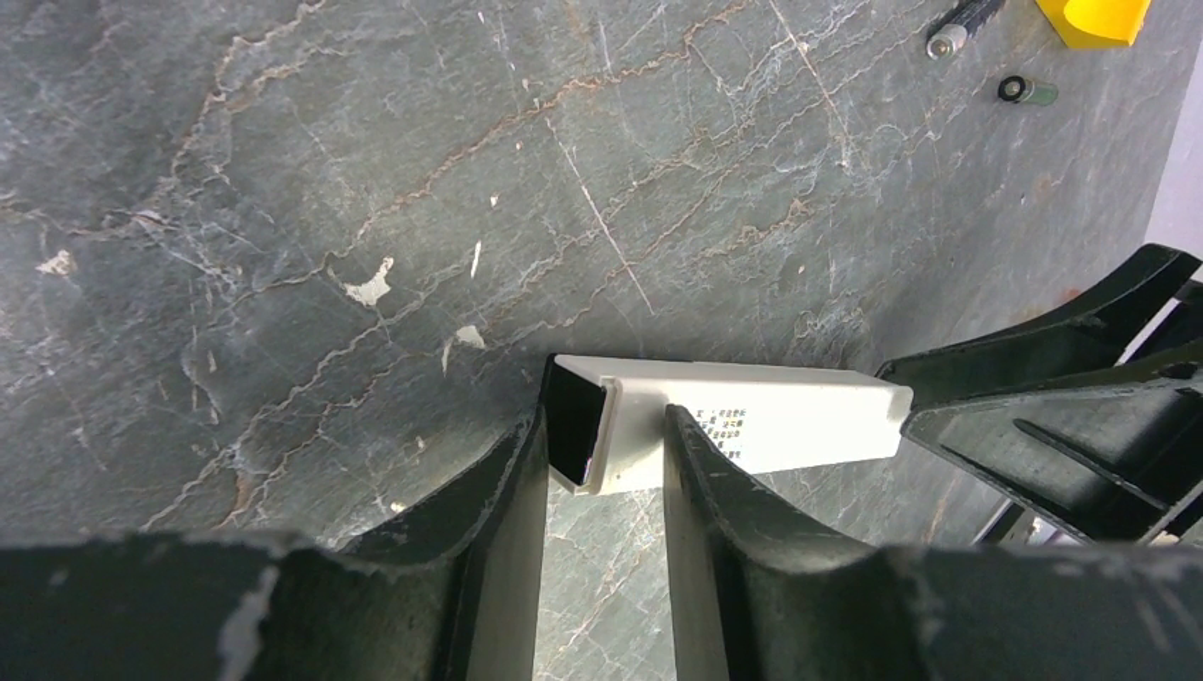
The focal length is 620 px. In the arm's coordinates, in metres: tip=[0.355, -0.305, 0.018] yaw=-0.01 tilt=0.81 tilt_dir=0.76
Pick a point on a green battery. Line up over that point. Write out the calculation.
Green battery: pixel (1020, 91)
Going straight down, the gripper lands at: (603, 418)
Error right in the image ≈ 0.229 m
Error up in the image ≈ 0.079 m
Image right, in the arm's axes = (cos(yaw), sin(yaw)) = (cos(-0.01), sin(-0.01)) = (1.000, -0.010)
Image up, in the arm's axes = (-sin(yaw), cos(yaw)) = (0.010, 1.000)
Move = error right · image right + error up · image up = 0.229 · (1.000, -0.010) + 0.079 · (0.010, 1.000) = (0.230, 0.077) m
New position = tip + move = (0.355, -0.305) + (0.230, 0.077) = (0.585, -0.228) m
Length of the move = √(0.230² + 0.077²) = 0.243 m
Lined up before the move (within 0.02 m)? 0.243 ≥ 0.02, so no
